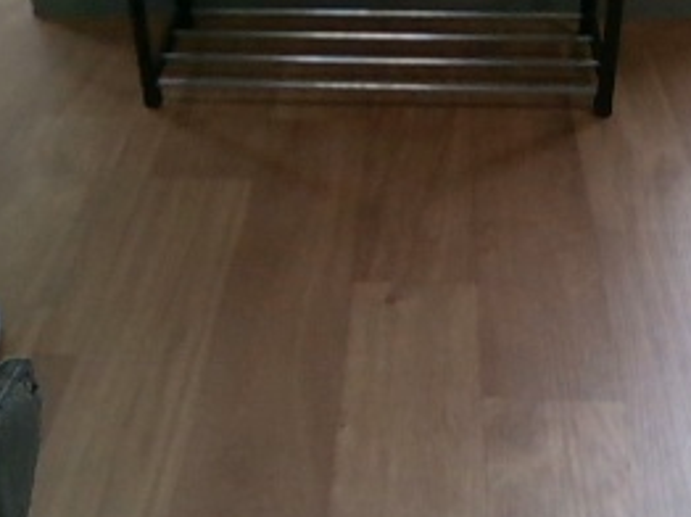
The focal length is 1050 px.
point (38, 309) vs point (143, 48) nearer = Point (38, 309)
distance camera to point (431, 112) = 1126 mm
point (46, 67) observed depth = 1234 mm
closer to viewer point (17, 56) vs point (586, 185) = Point (586, 185)
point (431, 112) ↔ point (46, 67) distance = 462 mm
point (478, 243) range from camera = 945 mm
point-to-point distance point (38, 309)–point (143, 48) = 372 mm
